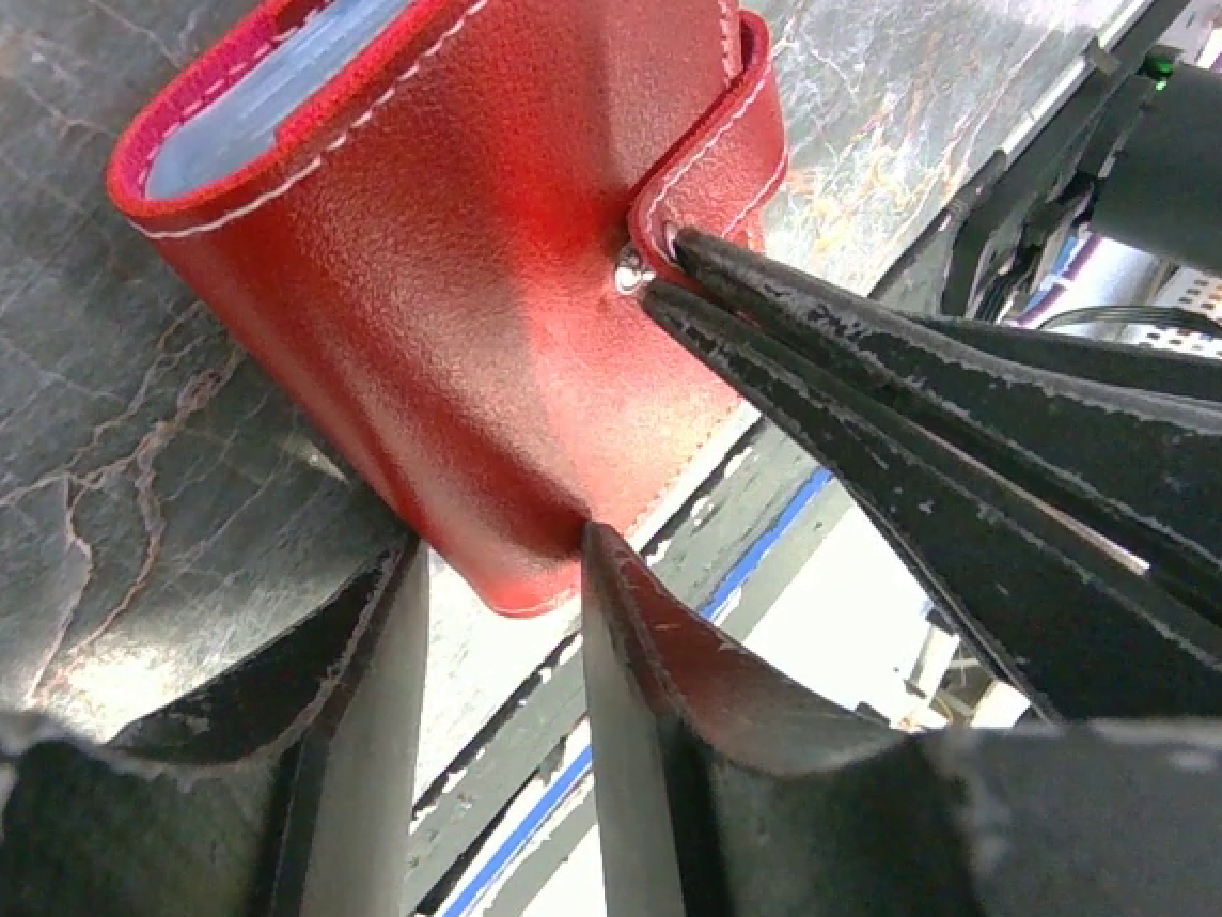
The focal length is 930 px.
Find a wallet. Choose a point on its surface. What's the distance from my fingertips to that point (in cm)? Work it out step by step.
Where the fingertips would meet: at (500, 538), depth ~ 14.9 cm
Wallet: at (413, 174), depth ~ 8.8 cm
Forward = object depth - fingertip depth = 8.8 - 14.9 = -6.1 cm
Right of the fingertips ~ -0.8 cm
Down from the fingertips ~ -4.2 cm
Straight-line distance = sqrt(forward**2 + right**2 + down**2) = sqrt((-6.1)**2 + (-0.8)**2 + (-4.2)**2) = 7.4 cm
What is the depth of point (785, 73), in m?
0.16
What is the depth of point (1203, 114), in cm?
30.1
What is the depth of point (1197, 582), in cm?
7.5
